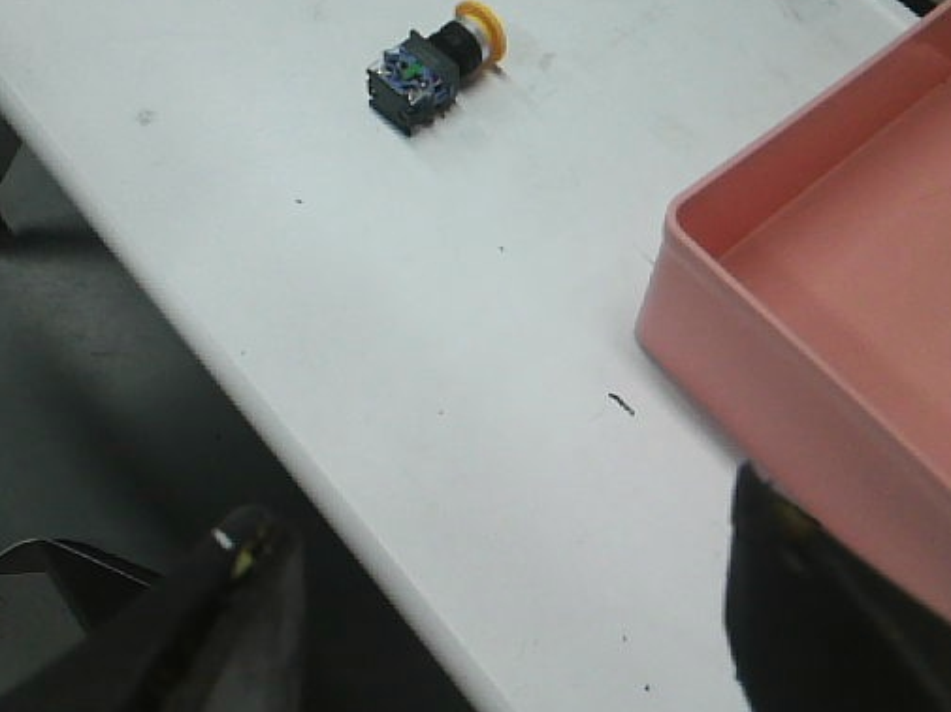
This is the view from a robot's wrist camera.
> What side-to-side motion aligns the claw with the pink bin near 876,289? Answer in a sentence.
The left-right offset of the pink bin near 876,289 with respect to the end effector is 19.3 centimetres right.
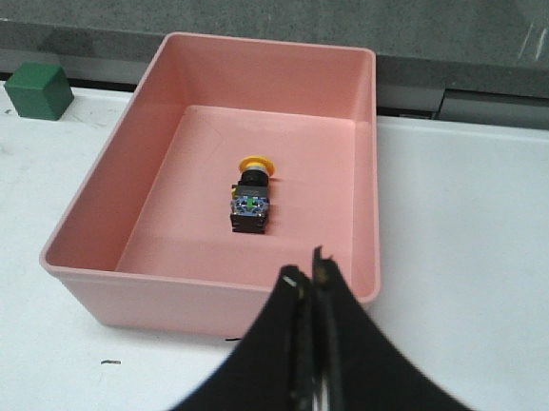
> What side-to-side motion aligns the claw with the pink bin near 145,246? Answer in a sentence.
The left-right offset of the pink bin near 145,246 with respect to the end effector is 15.5 centimetres left.
